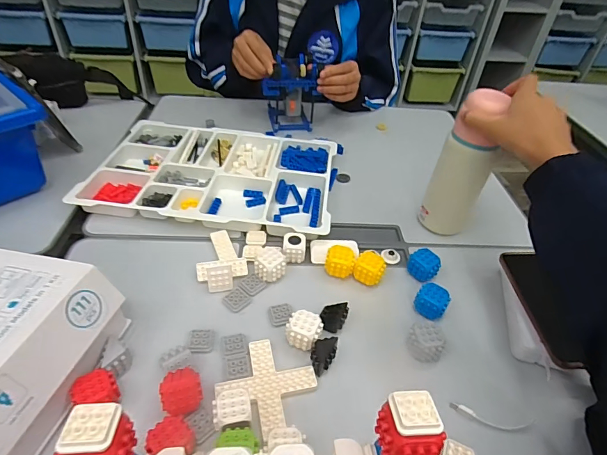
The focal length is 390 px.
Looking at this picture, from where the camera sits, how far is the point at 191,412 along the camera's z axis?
0.37 meters

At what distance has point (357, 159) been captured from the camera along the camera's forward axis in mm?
757

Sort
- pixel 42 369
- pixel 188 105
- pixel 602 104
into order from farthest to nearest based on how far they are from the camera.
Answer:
pixel 602 104
pixel 188 105
pixel 42 369

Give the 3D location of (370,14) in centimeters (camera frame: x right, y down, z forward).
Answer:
(14.8, -46.9, 86.1)

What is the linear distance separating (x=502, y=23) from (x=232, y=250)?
2.15 m

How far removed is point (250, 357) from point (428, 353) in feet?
0.63

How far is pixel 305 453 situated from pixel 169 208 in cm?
39.8

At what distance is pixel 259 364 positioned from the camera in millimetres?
415

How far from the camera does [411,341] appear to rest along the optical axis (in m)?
0.43

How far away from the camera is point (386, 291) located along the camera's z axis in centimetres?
50.4

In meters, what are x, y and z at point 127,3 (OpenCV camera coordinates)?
(-0.812, -1.034, 1.803)

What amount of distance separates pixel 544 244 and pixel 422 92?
2073 millimetres

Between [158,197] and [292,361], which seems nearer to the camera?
[292,361]

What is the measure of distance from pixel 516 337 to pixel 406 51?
6.353ft

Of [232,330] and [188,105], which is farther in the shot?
[188,105]

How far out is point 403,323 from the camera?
0.47 metres

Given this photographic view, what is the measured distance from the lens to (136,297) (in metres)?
0.47

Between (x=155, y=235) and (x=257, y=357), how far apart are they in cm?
24.9

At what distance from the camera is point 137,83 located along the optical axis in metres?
2.04

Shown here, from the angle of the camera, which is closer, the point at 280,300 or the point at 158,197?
the point at 280,300

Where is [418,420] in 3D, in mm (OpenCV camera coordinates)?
(68, 113, 229)

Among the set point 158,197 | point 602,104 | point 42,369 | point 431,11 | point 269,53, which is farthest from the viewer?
point 431,11

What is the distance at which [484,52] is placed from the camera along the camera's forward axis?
209.9cm
